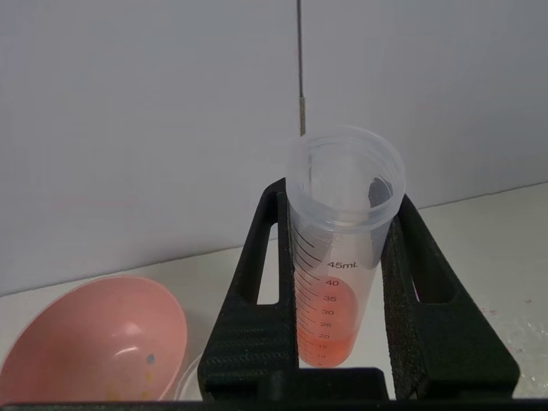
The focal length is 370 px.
Looking at the spot at (x=524, y=184) and the spot at (x=25, y=223), the camera sits closer to the spot at (x=25, y=223).
Along the camera's viewing axis, the spot at (x=357, y=222) is 97mm out.
The distance from the spot at (x=25, y=223) to the spot at (x=238, y=252) is 225mm.
The distance between the camera and the spot at (x=238, y=252) comes out to 475mm.
Seen from the camera, of the spot at (x=279, y=353) and the spot at (x=279, y=135) the further one is the spot at (x=279, y=135).
From where the picture was taken, the spot at (x=484, y=67) is about 352mm away.
